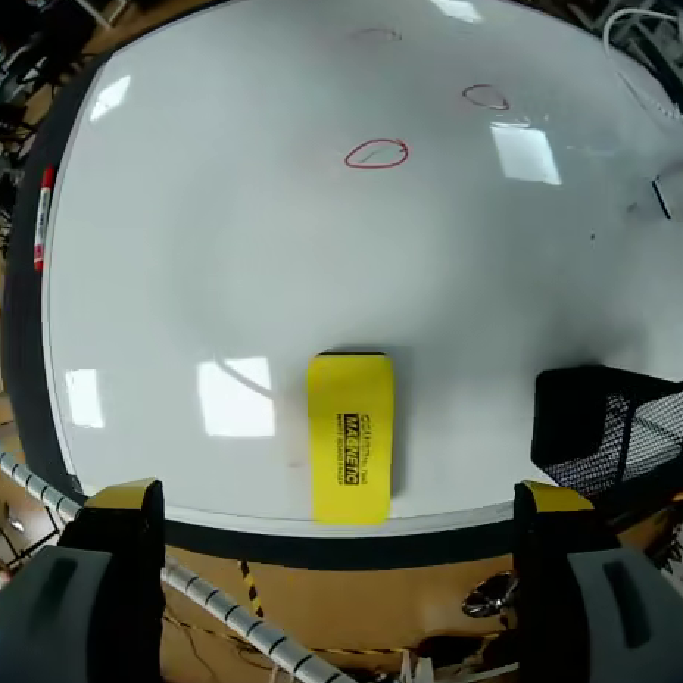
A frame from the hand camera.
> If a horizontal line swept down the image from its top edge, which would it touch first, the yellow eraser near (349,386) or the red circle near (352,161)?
the red circle
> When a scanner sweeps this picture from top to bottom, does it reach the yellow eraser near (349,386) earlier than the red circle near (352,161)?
no
